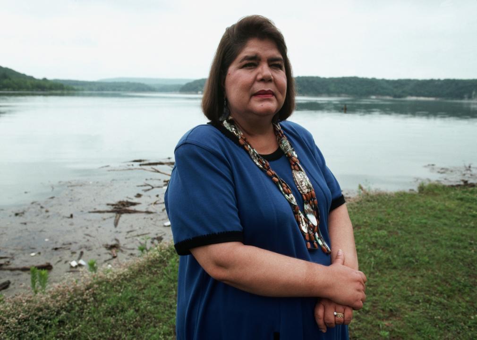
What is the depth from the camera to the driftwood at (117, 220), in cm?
850.0
